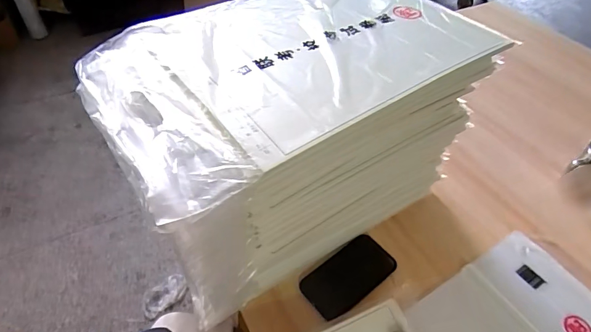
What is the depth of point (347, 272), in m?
0.60
